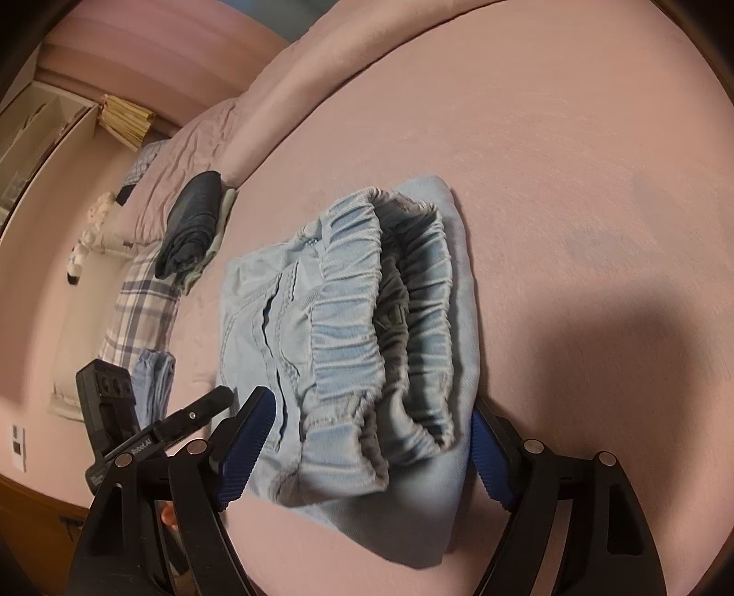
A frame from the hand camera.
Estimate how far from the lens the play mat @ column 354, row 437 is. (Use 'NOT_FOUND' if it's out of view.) NOT_FOUND
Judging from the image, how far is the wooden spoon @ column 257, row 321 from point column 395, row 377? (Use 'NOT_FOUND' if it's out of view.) NOT_FOUND
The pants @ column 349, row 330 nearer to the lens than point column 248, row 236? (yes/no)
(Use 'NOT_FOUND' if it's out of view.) Yes.
